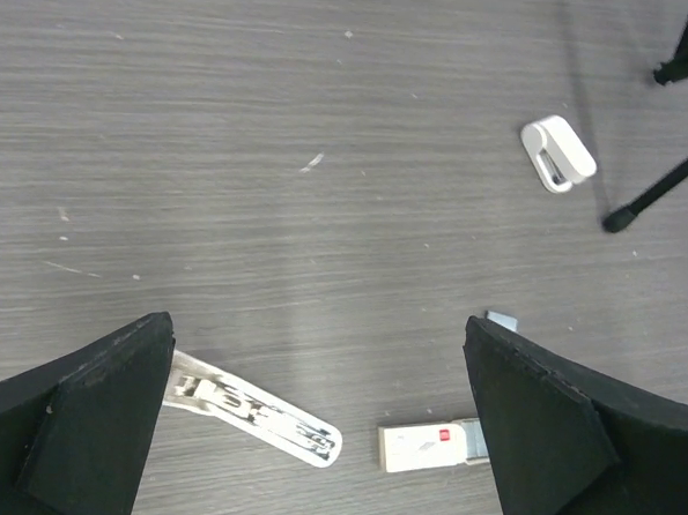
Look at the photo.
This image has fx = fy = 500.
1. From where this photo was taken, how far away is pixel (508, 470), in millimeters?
Approximately 114 mm.
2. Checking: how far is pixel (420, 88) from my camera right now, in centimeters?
Its depth is about 43.9 cm.
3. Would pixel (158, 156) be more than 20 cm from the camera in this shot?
Yes
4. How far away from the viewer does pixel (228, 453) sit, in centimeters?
Estimated at 34.2 cm.
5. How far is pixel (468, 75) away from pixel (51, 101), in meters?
My estimate is 0.345 m.
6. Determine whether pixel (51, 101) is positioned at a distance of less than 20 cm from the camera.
No
